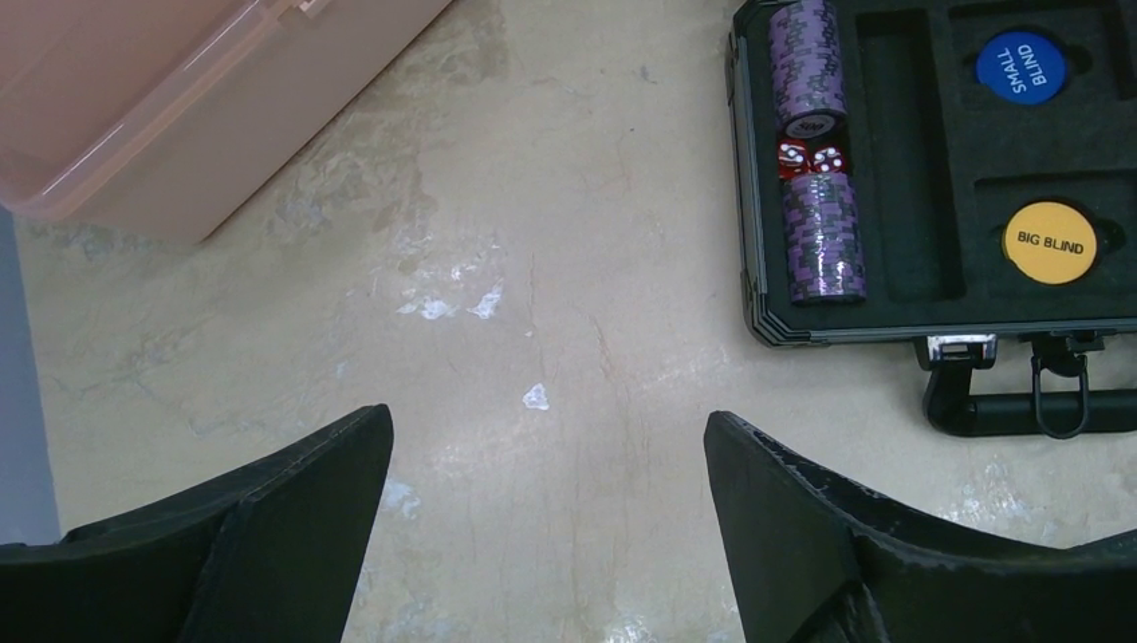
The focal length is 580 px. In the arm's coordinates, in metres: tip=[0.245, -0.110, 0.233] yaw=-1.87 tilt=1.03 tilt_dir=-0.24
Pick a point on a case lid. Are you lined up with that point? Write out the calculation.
Case lid: at (111, 63)
Going straight down, the gripper lands at: (600, 430)
Gap right in the picture ≈ -0.222 m
Gap up in the picture ≈ 0.168 m
Picture right, in the arm's axes = (cos(yaw), sin(yaw)) = (cos(-1.87), sin(-1.87)) = (-0.295, -0.956)
Picture up, in the arm's axes = (-sin(yaw), cos(yaw)) = (0.956, -0.295)
Move = gap right * picture right + gap up * picture up = -0.222 * (-0.295, -0.956) + 0.168 * (0.956, -0.295) = (0.226, 0.163) m
Target = tip + move = (0.245, -0.110) + (0.226, 0.163) = (0.471, 0.053) m
Distance to move = sqrt(0.226^2 + 0.163^2) = 0.279 m
Lined up (within 0.02 m)? 0.279 >= 0.02, so no
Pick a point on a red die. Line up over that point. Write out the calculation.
Red die: at (791, 148)
Going straight down, the gripper lands at: (600, 430)
Gap right in the picture ≈ 0.116 m
Gap up in the picture ≈ 0.161 m
Picture right, in the arm's axes = (cos(yaw), sin(yaw)) = (cos(-1.87), sin(-1.87)) = (-0.295, -0.956)
Picture up, in the arm's axes = (-sin(yaw), cos(yaw)) = (0.956, -0.295)
Move = gap right * picture right + gap up * picture up = 0.116 * (-0.295, -0.956) + 0.161 * (0.956, -0.295) = (0.120, -0.158) m
Target = tip + move = (0.245, -0.110) + (0.120, -0.158) = (0.365, -0.268) m
Distance to move = sqrt(0.120^2 + (-0.158)^2) = 0.198 m
Lined up before the move (within 0.02 m)? 0.198 >= 0.02, so no
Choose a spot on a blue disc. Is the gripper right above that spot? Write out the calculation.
Blue disc: at (1021, 67)
Going straight down, the gripper lands at: (600, 430)
Gap right in the picture ≈ 0.254 m
Gap up in the picture ≈ 0.211 m
Picture right, in the arm's axes = (cos(yaw), sin(yaw)) = (cos(-1.87), sin(-1.87)) = (-0.295, -0.956)
Picture up, in the arm's axes = (-sin(yaw), cos(yaw)) = (0.956, -0.295)
Move = gap right * picture right + gap up * picture up = 0.254 * (-0.295, -0.956) + 0.211 * (0.956, -0.295) = (0.127, -0.305) m
Target = tip + move = (0.245, -0.110) + (0.127, -0.305) = (0.372, -0.415) m
Distance to move = sqrt(0.127^2 + (-0.305)^2) = 0.330 m
Lined up (within 0.02 m)? 0.330 >= 0.02, so no
